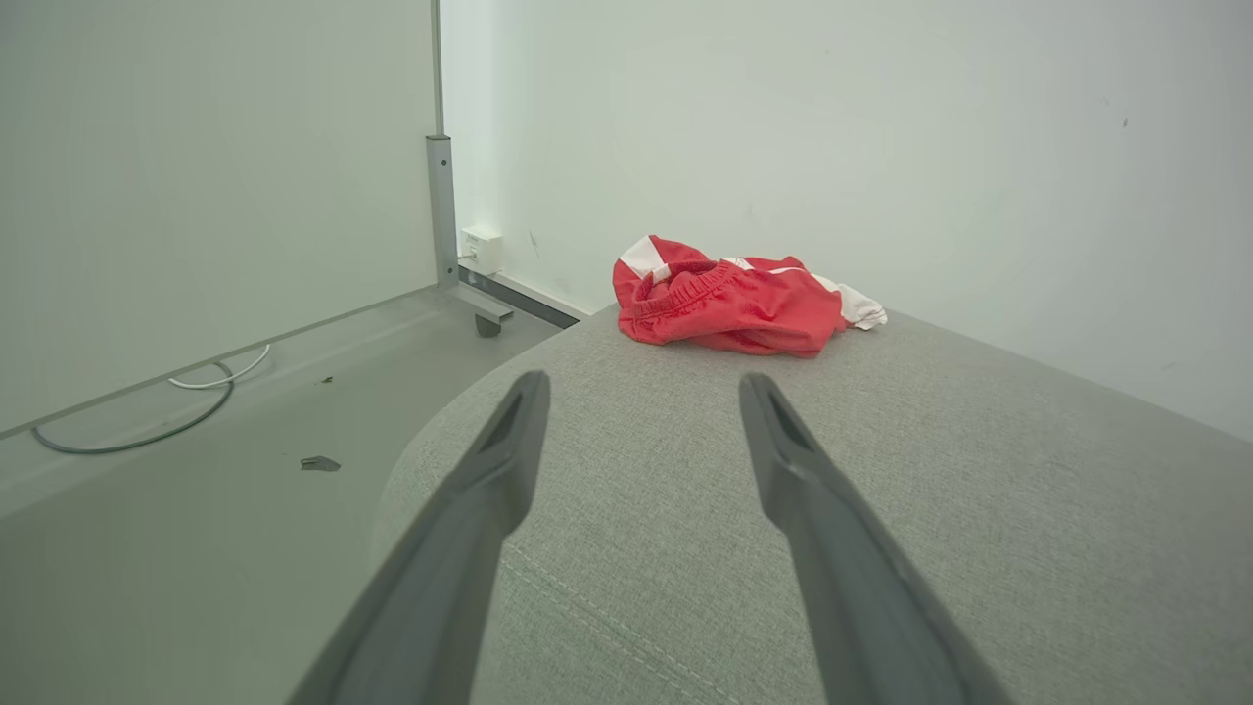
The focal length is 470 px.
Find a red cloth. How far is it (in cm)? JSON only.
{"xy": [719, 305], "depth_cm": 35.4}
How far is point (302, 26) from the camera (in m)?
0.647
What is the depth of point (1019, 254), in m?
0.595
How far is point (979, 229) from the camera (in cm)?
60.8
